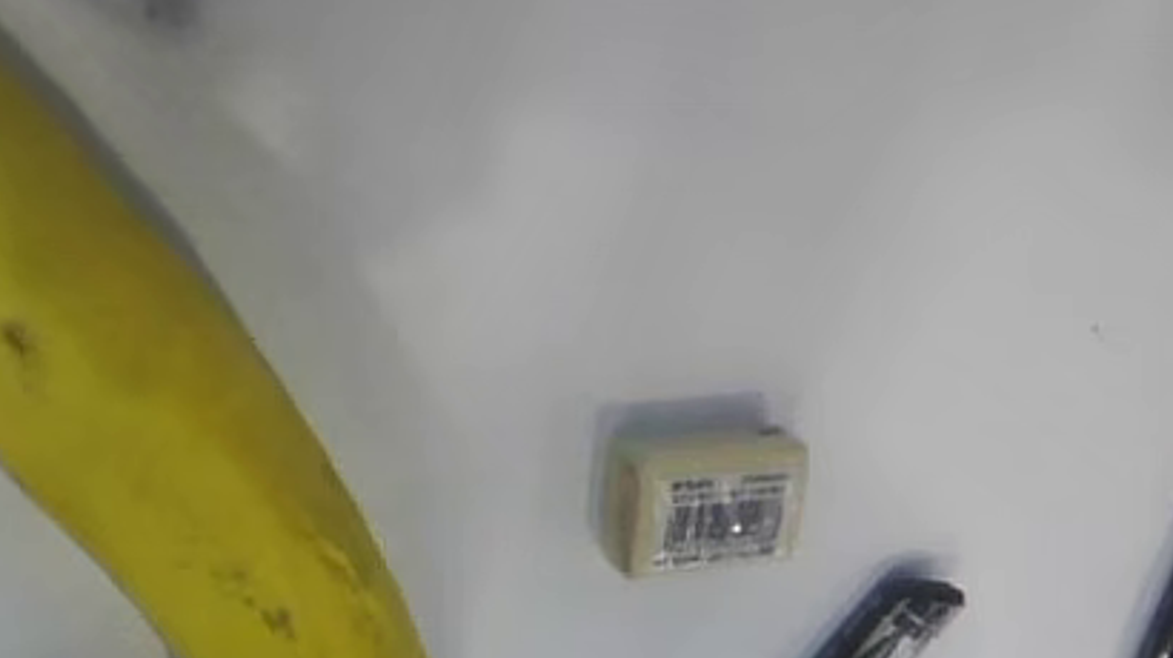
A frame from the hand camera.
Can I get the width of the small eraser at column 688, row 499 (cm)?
For the small eraser at column 688, row 499, the width is 2.1cm.
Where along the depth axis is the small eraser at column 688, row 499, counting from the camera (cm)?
Looking through the camera, the small eraser at column 688, row 499 is about 22.5cm away.
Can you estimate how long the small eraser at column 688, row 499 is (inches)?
The actual length of the small eraser at column 688, row 499 is close to 1.3in.
